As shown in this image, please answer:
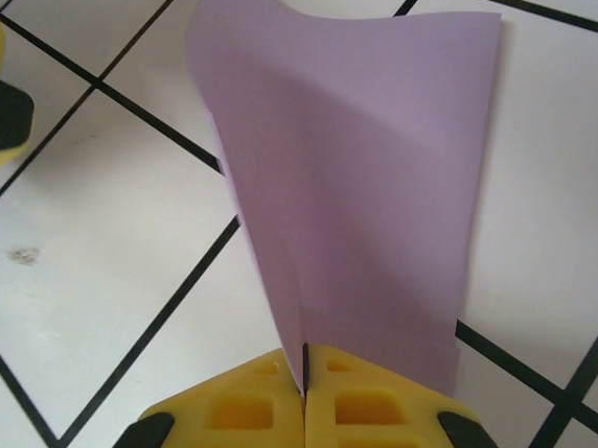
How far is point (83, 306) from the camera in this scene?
140 millimetres

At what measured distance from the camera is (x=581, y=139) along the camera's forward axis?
114 millimetres

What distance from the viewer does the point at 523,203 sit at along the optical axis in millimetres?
113

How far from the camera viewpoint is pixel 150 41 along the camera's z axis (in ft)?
0.58

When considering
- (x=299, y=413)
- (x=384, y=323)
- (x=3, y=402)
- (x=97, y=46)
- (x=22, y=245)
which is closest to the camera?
(x=299, y=413)

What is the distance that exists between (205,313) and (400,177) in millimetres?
73

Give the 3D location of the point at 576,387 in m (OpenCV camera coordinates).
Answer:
(0.064, 0.038, 0.096)

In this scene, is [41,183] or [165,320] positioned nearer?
[165,320]

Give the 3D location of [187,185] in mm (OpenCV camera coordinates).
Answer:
(-39, -14, 145)

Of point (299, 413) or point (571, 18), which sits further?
point (571, 18)

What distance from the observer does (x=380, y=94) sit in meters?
0.14

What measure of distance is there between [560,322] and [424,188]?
1.90 inches

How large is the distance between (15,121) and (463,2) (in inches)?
5.68

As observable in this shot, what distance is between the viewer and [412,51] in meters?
0.14

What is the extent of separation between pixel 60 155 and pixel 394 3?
0.474ft

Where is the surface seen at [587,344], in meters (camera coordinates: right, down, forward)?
(0.068, 0.029, 0.098)

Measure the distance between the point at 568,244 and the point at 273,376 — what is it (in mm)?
83

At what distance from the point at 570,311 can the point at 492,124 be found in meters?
0.06

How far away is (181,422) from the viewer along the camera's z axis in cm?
6.2

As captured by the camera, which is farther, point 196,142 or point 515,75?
point 196,142

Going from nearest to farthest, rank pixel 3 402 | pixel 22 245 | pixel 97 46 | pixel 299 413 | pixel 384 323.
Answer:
1. pixel 299 413
2. pixel 384 323
3. pixel 3 402
4. pixel 22 245
5. pixel 97 46

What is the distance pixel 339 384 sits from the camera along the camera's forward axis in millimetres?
73

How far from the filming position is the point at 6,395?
5.37 inches
